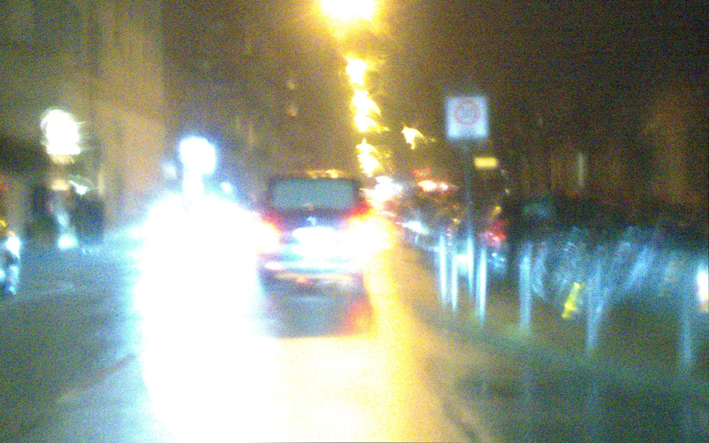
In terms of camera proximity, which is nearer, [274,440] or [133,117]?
[274,440]

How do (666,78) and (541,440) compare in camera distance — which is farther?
(666,78)

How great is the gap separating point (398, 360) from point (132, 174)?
36.3m

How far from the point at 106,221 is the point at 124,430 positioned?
26088mm

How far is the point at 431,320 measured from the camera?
15.9 metres

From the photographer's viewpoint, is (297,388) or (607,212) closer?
(297,388)

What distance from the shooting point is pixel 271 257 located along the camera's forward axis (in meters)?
20.0

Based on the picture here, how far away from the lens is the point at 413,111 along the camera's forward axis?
18.6 metres

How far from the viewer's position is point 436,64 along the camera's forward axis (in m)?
18.4

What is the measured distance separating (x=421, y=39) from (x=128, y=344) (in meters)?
7.57

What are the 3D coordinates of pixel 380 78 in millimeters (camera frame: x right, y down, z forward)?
(424, -2037, 18735)

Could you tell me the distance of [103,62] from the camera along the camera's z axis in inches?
1633

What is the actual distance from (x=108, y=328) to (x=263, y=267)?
5.50 metres

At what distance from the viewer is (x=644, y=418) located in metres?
8.97

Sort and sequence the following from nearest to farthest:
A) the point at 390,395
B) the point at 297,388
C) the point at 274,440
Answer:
the point at 274,440, the point at 390,395, the point at 297,388

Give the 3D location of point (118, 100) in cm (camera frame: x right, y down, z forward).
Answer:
(-816, -406, 4427)

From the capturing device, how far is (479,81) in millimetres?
18481

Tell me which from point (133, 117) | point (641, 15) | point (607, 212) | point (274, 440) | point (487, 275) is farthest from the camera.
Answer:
point (133, 117)

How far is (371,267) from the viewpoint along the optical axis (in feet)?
65.4

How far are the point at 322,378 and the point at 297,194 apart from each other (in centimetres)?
958

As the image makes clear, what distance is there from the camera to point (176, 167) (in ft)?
175

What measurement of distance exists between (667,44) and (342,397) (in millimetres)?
19296

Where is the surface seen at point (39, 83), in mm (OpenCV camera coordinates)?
(-8281, -3504, 33503)
